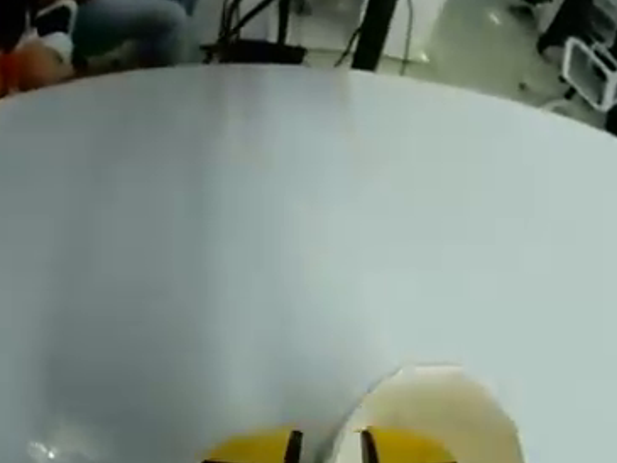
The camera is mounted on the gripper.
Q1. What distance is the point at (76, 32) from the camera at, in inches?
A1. Close to 30.3 inches.

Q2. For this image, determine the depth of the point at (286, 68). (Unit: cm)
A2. The camera is 29.2 centimeters from the point at (286, 68).

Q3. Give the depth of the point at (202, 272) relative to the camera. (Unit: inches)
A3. 7.3 inches or so.

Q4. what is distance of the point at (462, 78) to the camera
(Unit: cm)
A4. 172.3 centimeters from the camera.

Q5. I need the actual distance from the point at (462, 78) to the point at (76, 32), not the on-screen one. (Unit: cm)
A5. Around 181.0 centimeters, point to point.

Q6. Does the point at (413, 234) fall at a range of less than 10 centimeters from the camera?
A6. no

